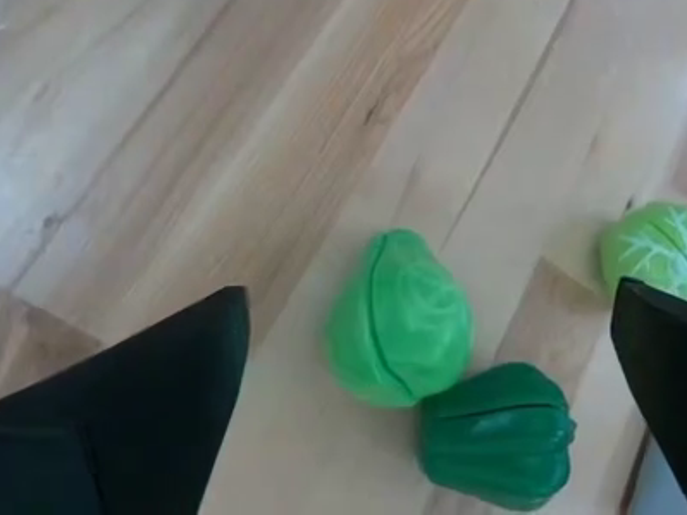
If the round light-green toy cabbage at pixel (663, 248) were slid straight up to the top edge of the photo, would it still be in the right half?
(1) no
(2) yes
(2)
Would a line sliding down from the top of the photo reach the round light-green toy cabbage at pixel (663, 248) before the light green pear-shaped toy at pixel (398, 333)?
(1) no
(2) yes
(2)
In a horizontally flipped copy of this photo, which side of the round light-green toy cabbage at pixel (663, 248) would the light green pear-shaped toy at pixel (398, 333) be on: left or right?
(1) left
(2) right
(2)
